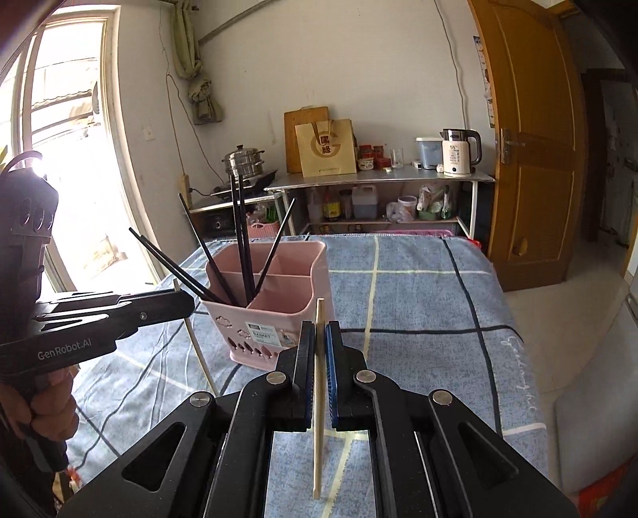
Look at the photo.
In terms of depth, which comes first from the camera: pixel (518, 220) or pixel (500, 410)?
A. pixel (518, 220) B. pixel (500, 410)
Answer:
B
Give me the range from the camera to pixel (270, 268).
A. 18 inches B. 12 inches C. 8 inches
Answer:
B
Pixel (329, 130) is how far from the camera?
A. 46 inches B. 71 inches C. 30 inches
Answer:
A
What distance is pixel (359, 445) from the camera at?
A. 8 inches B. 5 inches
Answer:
A
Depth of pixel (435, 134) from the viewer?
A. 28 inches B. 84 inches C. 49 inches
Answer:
C
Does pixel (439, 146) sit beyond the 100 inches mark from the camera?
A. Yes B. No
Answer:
B
